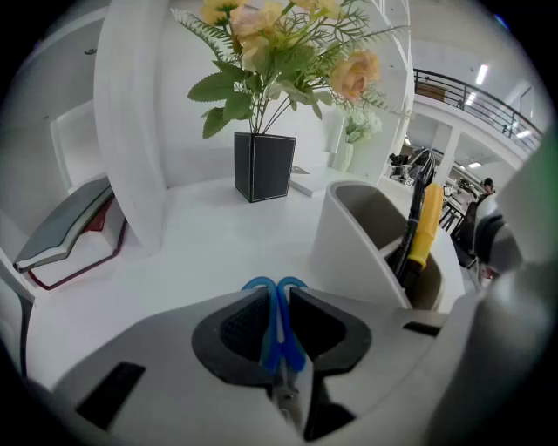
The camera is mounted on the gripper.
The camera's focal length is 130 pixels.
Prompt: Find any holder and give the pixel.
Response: <370, 231>

